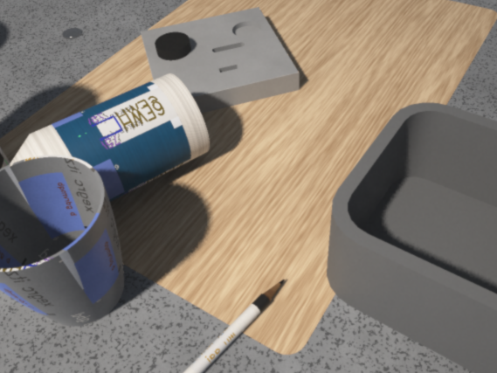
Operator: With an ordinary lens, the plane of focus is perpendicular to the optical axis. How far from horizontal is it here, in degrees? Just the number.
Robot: 42
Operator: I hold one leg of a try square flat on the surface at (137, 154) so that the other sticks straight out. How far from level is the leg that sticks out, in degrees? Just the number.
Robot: 23
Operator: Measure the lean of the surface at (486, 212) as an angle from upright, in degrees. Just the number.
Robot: 90
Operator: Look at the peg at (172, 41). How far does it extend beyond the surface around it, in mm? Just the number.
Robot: 9
